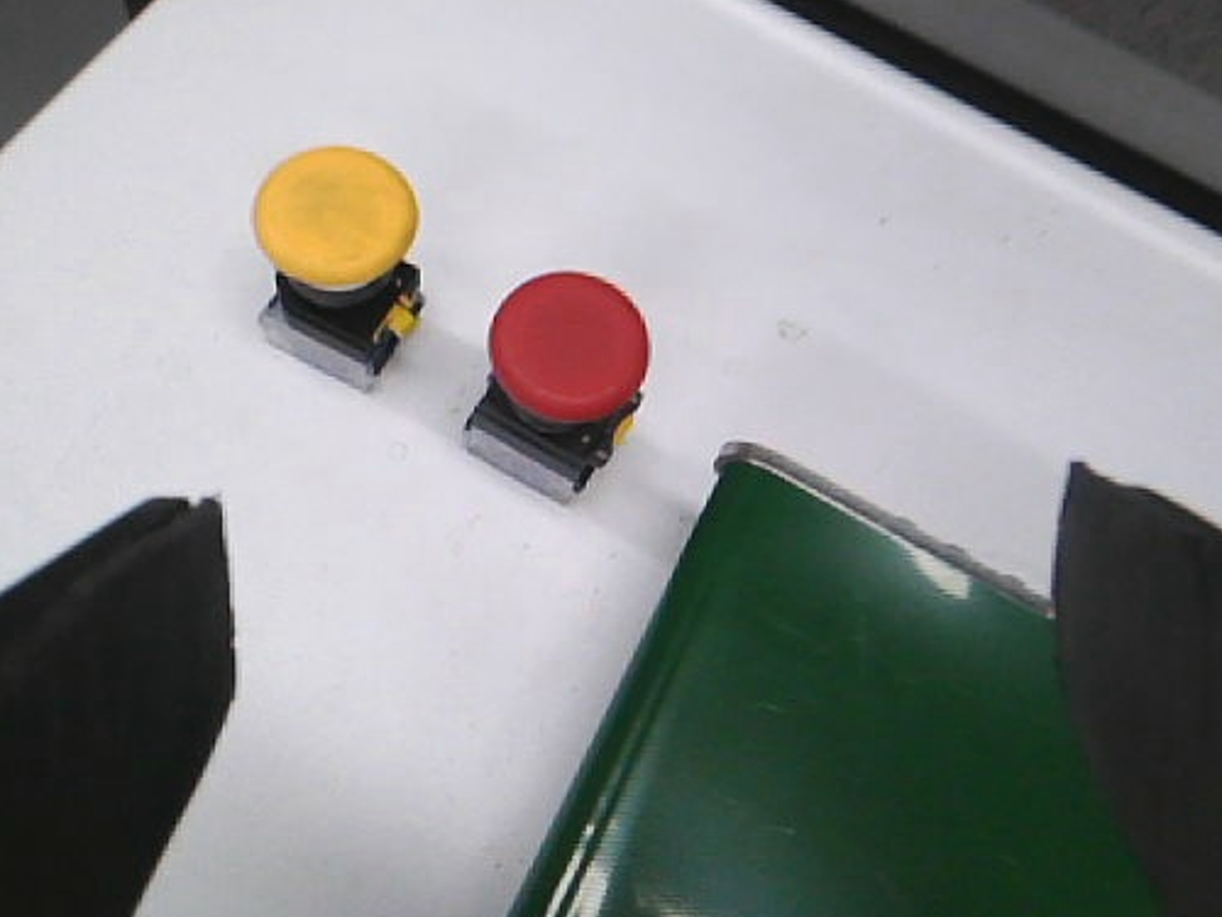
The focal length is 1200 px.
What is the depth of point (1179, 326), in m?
0.401
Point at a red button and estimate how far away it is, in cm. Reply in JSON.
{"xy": [568, 336], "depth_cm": 27.9}
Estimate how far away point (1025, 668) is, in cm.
27.0
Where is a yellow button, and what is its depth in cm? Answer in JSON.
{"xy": [333, 206], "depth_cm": 28.4}
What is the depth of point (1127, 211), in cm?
42.0
